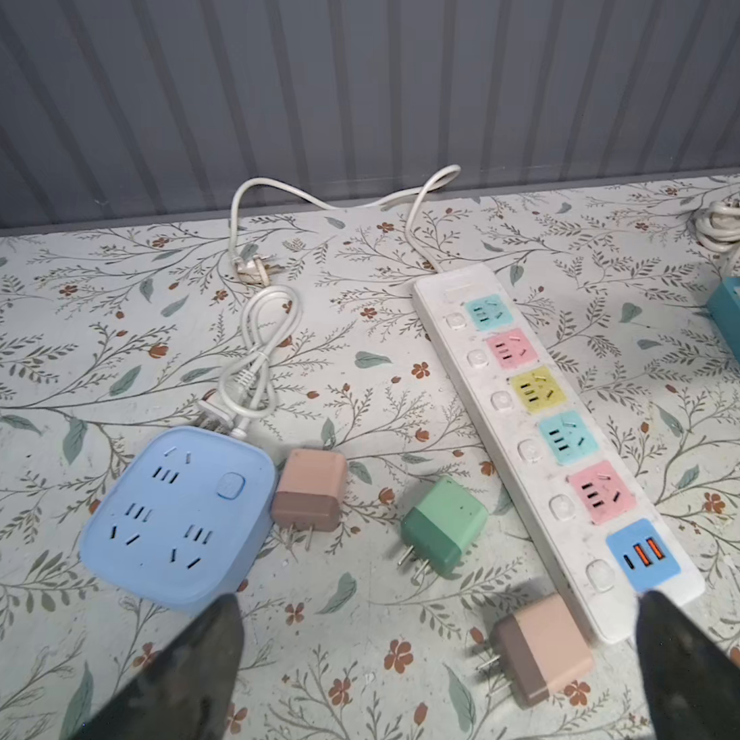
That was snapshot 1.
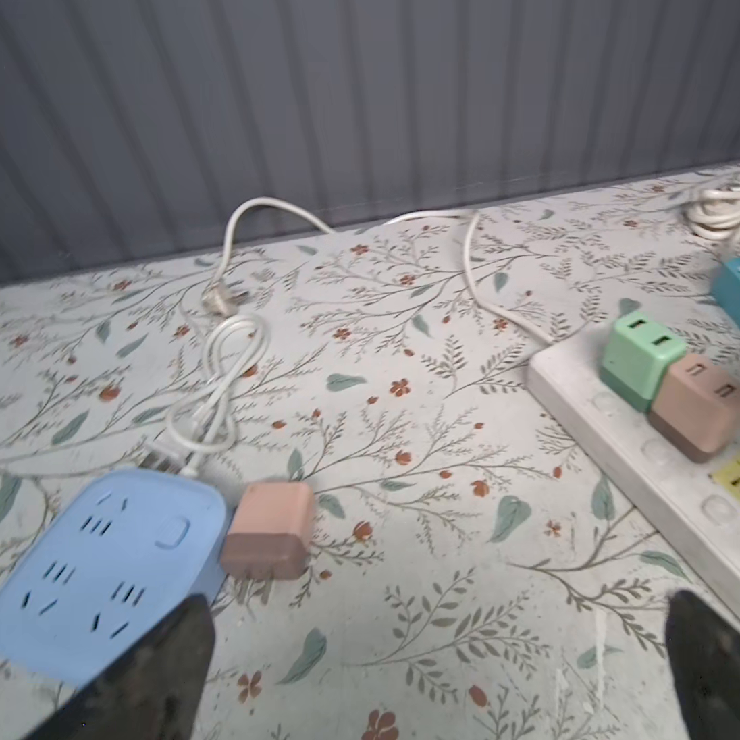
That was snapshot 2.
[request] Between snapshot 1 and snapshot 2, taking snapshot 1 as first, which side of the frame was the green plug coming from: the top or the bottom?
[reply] the bottom
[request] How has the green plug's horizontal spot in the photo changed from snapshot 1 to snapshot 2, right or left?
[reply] right
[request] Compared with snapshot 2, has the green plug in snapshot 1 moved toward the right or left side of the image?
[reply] left
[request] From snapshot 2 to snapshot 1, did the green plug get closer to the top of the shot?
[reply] no
